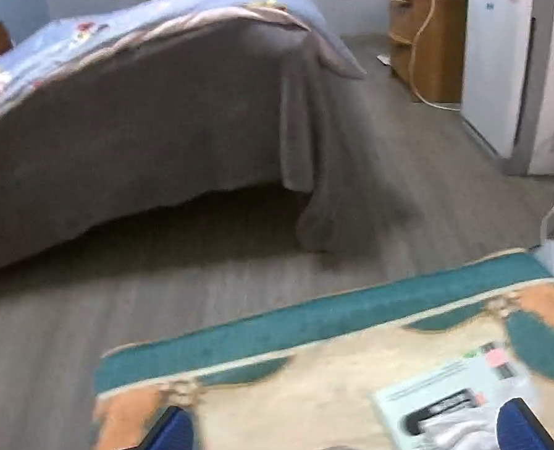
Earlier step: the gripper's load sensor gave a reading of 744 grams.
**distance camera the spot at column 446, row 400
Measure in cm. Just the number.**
25.0

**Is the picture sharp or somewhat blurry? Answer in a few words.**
Somewhat blurry

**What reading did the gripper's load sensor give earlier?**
The load sensor gave a reading of 744 grams.

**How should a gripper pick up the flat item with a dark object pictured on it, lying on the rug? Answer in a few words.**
Gently, by its edges

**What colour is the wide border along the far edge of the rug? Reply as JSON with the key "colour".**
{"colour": "green"}

